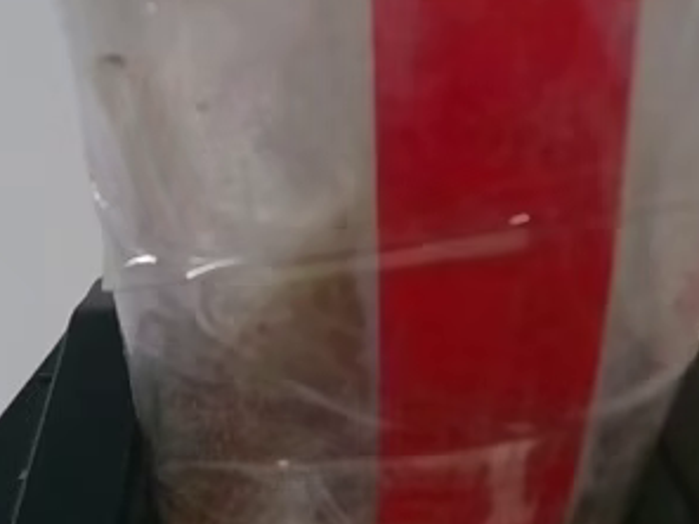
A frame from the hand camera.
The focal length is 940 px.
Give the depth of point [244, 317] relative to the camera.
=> about 6.0 cm
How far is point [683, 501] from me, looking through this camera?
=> about 6.5 cm
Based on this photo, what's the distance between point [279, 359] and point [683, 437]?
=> about 2.9 cm
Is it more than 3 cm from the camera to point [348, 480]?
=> yes
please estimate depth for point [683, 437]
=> about 6.8 cm
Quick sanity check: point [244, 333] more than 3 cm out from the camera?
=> yes
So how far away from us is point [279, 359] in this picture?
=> about 6.0 cm
